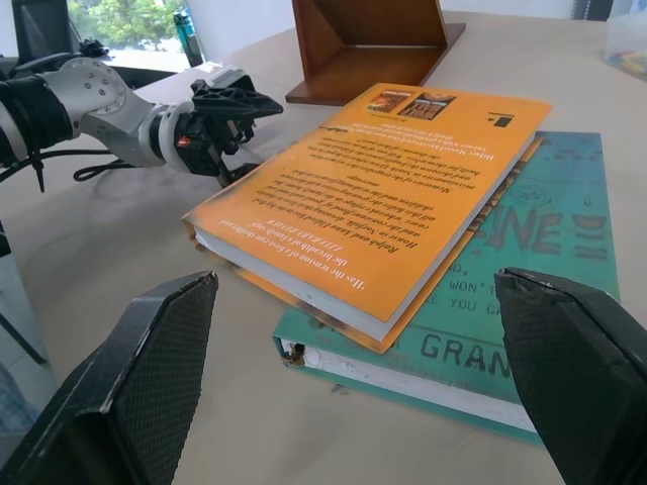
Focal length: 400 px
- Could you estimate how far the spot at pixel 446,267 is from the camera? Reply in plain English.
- Around 23.0 cm.
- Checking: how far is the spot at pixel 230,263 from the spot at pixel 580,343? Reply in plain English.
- Close to 26.8 cm.
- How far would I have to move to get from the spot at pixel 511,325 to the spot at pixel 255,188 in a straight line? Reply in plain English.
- Straight line: 21.9 cm.
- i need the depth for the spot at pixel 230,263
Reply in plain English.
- Its depth is about 31.0 cm.
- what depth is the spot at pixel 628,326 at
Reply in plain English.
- Estimated at 6.6 cm.
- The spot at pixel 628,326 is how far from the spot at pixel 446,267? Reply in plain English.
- The distance is about 16.5 cm.
